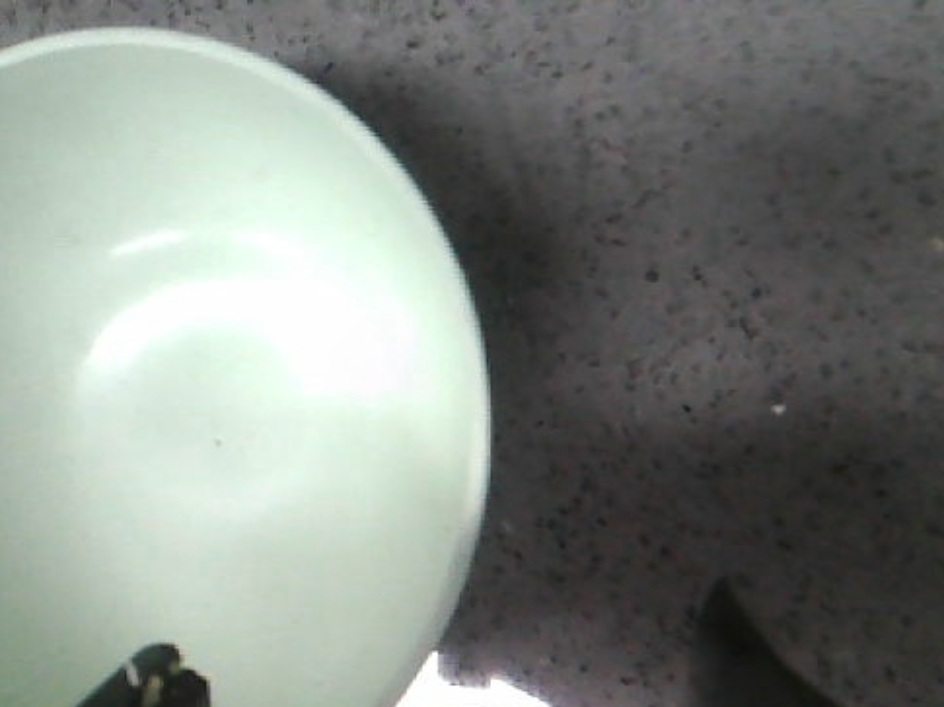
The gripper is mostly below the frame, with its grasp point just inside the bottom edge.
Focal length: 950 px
> You're trying to reach the green bowl near (x=127, y=419). Move left or right? Reply in plain English.
Confirmed: left.
> Determine the axial distance between the fingertips and the green bowl near (x=127, y=419). In cm, please. Reply in plain English.
It's 10.5 cm.
